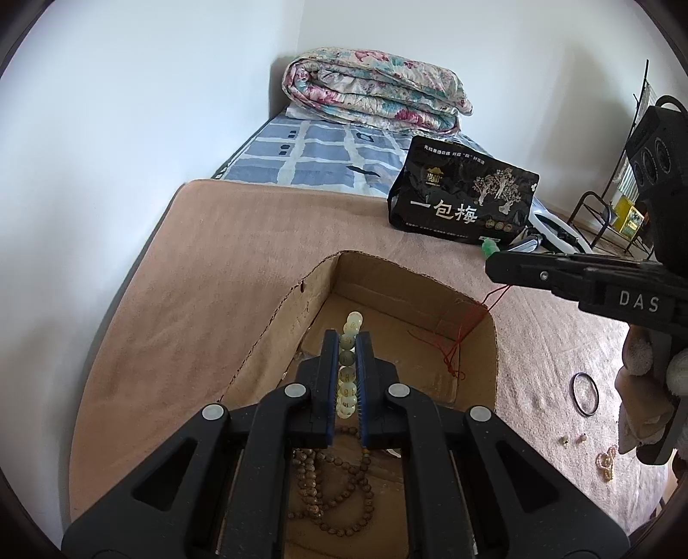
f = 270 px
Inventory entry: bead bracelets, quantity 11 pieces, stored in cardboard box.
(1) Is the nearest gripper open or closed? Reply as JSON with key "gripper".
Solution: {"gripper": "closed"}
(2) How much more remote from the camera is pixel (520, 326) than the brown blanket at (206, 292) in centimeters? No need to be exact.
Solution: 4
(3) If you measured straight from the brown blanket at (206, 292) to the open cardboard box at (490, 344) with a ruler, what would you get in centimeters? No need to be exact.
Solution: 29
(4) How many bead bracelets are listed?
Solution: 11 pieces
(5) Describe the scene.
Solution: A gripper holds a string of pale round beads over an open cardboard box that has brown beads inside. The box sits on a pinkish-brown cloth, with a black packet behind it and a dark ring and small items to the right. A folded floral quilt lies on blue patterned bedding at the back, and another gripper held by a gloved hand comes in from the right.
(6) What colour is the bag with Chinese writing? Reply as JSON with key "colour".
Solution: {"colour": "black"}
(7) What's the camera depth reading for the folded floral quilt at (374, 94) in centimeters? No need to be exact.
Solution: 83
